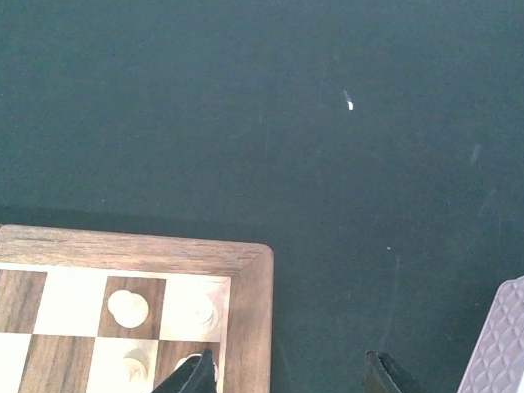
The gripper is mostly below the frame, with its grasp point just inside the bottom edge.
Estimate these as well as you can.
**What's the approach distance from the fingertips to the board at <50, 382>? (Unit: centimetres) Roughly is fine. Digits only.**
6

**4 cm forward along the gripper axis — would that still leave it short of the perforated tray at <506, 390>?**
yes

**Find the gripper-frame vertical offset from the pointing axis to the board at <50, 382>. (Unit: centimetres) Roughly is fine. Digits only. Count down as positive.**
7

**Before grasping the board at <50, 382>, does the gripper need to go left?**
yes

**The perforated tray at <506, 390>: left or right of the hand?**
right

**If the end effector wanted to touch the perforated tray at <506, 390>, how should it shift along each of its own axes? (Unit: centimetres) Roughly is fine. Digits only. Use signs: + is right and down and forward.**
(11, 8, 7)

